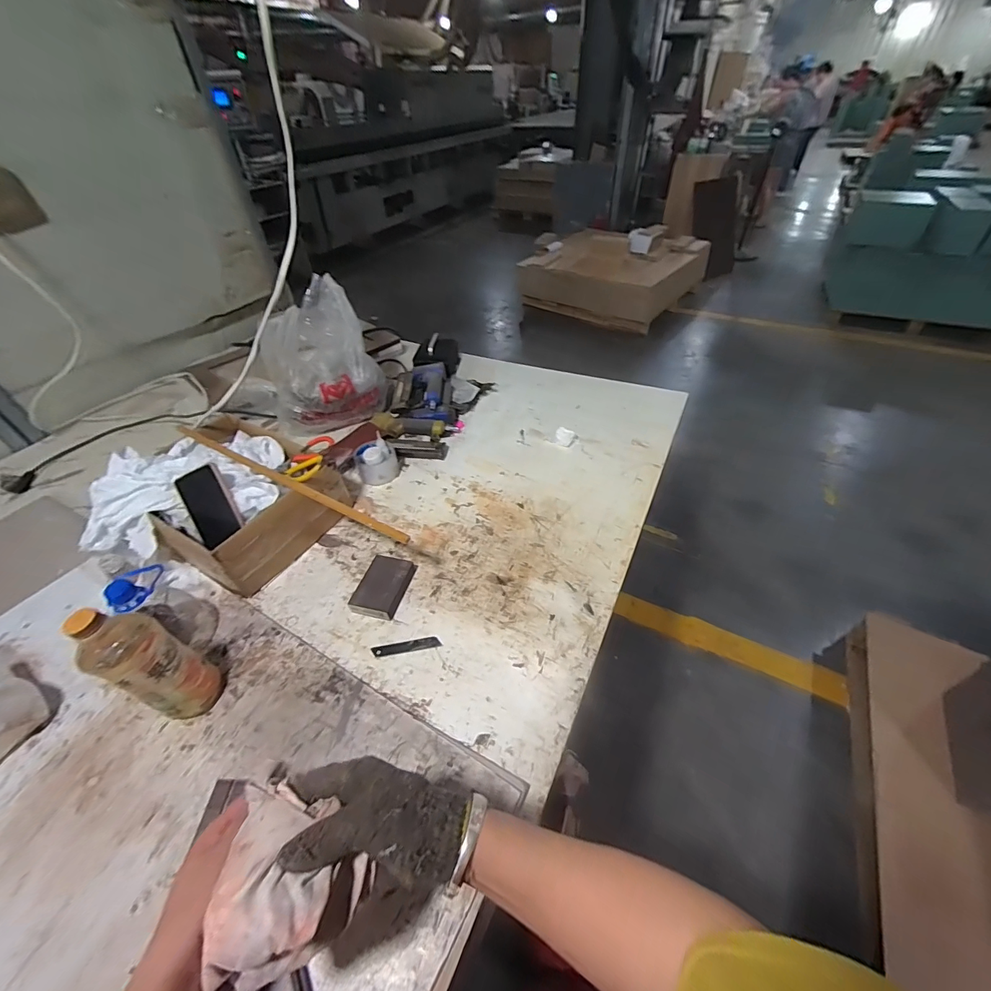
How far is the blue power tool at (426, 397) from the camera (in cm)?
110.3
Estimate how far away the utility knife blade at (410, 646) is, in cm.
63.0
